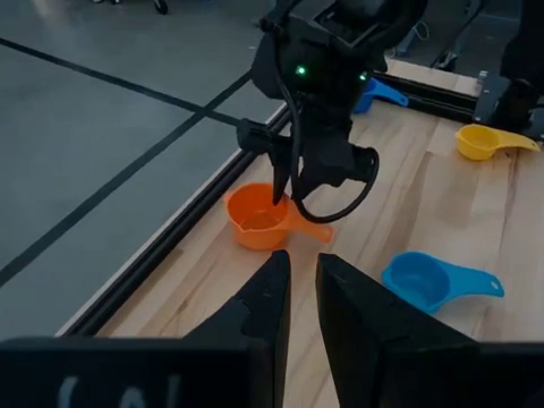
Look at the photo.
**Question:** To line the orange cup at column 261, row 219 up vertically with the light blue cup at column 428, row 281 in the picture, must the orange cup at column 261, row 219 slide to the left?
**Answer:** no

**Question:** Which sideways nudge to the light blue cup at column 428, row 281 is the risky one with the orange cup at column 261, row 219 nearby, left or right from the camera's view?
**Answer:** left

